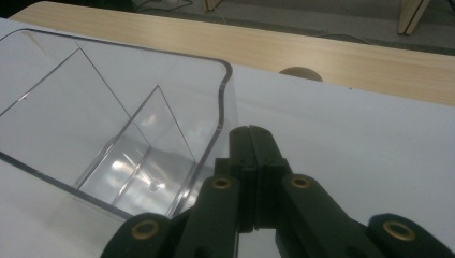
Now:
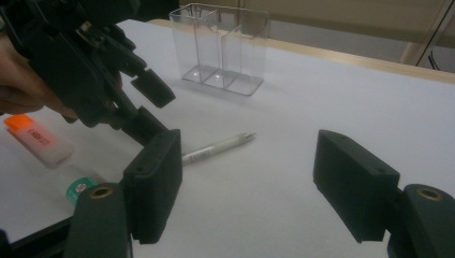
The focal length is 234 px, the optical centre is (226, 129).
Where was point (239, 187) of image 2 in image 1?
out of view
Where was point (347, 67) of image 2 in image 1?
[313, 90]
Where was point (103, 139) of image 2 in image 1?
out of view
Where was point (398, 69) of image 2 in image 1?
[410, 67]
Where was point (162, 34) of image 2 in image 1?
[17, 45]
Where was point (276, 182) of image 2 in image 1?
out of view
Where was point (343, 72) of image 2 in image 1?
[306, 108]
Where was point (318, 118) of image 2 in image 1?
out of view
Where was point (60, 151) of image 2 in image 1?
out of view
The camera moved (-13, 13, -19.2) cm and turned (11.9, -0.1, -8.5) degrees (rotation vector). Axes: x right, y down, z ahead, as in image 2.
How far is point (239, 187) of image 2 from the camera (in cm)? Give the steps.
Same point in image 1: out of view, so can't triangulate
Depth ≈ 22.7 cm
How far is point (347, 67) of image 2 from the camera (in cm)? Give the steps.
Same point in image 1: (313, 90)
Lens distortion: small
With the camera's turn undone = (313, 90) rotated by (-11.9, 0.1, 8.5) degrees = (314, 152)
Shift in y = 152 - 67 = 85 px
Pixels from centre = 152 - 129 = 23 px
Depth = (focal length * move down - pixels from centre * move ahead) / shift = (234 * 13 - 23 * (-19.2)) / 85 = (3042 - (-441.6)) / 85 = 3483.6 / 85 = 41.0 cm
